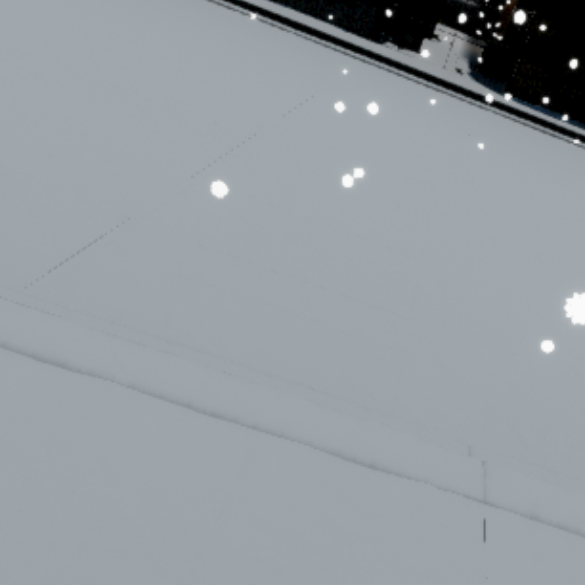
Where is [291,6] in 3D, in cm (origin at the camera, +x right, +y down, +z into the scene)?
(19, -835, 1946)

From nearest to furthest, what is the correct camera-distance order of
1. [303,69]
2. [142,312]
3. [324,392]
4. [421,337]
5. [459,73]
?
1. [324,392]
2. [142,312]
3. [421,337]
4. [303,69]
5. [459,73]

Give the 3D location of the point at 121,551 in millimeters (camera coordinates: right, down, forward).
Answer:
(-640, 1007, 2431)

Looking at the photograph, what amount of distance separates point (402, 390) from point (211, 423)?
1594 millimetres

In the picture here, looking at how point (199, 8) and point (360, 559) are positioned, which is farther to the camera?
point (199, 8)

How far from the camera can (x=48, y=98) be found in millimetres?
7528

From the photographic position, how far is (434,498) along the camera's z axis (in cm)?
300

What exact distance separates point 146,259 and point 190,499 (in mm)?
2607

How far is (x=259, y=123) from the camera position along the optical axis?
904cm

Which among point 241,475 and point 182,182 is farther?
point 182,182

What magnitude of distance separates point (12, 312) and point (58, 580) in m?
1.65

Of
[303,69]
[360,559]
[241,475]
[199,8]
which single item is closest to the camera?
[360,559]

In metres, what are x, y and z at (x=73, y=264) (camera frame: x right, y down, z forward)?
(-1.47, -0.16, 4.69)

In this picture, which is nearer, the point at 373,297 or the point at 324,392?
the point at 324,392

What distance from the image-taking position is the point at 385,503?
2904 mm

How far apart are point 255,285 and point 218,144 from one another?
3.26 meters

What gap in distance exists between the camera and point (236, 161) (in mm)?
7437

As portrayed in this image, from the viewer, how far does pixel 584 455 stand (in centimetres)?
403

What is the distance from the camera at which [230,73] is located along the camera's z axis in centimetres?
1112

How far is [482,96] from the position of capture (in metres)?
16.7

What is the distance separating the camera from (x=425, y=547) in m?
2.70

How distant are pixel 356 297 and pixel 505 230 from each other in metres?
3.69

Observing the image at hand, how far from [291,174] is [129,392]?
4787 millimetres
